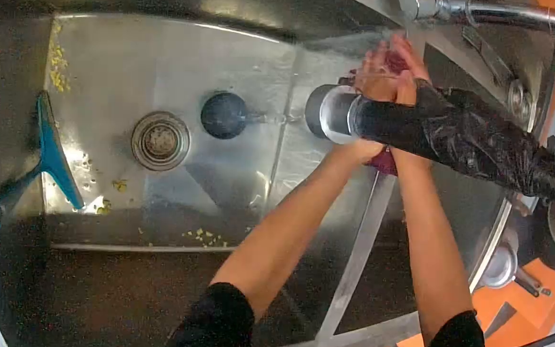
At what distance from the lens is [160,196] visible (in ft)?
1.867

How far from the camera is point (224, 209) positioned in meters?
0.644

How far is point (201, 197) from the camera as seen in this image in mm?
615

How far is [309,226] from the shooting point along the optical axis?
0.313 meters

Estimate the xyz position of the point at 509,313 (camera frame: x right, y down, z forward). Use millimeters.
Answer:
(1056, 561, 869)

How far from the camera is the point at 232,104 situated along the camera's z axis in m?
0.553

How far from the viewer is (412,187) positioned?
0.332 metres

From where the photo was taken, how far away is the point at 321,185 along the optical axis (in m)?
0.322

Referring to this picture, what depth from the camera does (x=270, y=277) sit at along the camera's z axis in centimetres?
28.5

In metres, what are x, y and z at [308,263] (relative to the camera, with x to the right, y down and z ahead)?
(0.047, 0.130, 0.411)

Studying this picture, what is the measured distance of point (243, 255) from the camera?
0.941 ft
